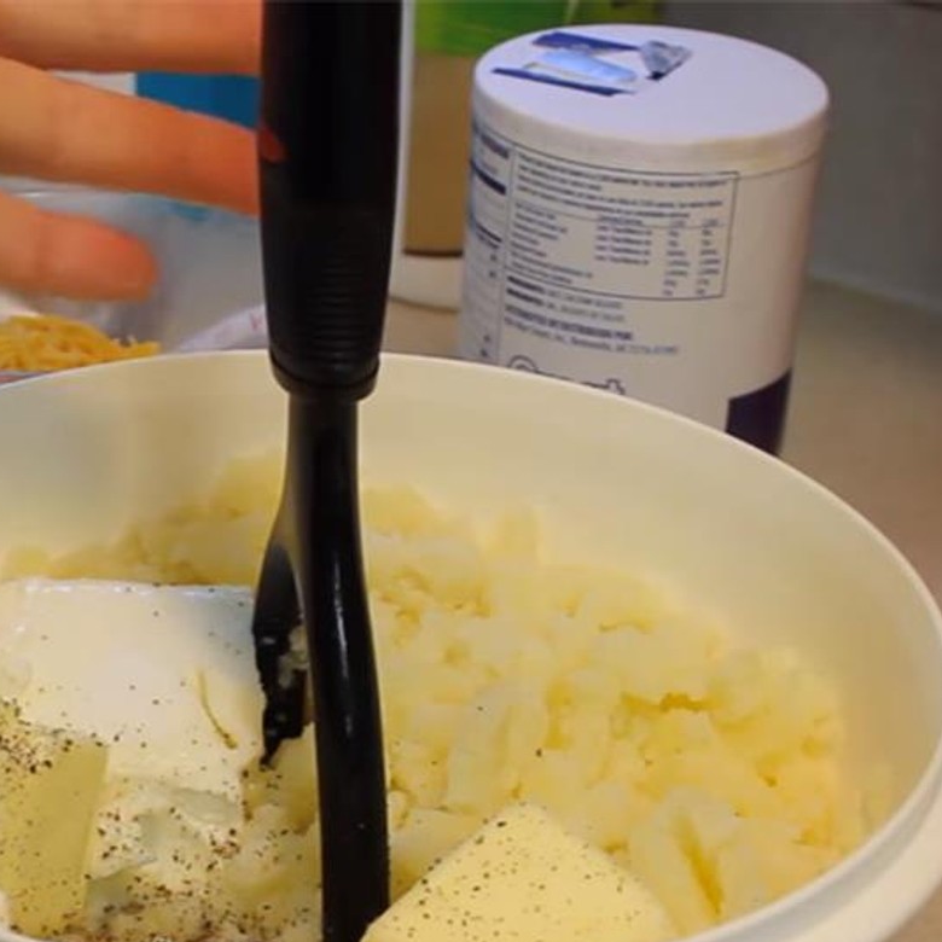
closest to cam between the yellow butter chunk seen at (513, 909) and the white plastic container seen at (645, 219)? The yellow butter chunk
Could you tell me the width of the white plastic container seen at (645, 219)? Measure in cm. Roughly 10 centimetres
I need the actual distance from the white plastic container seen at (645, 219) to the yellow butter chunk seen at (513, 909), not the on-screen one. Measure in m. Roughly 0.26 metres
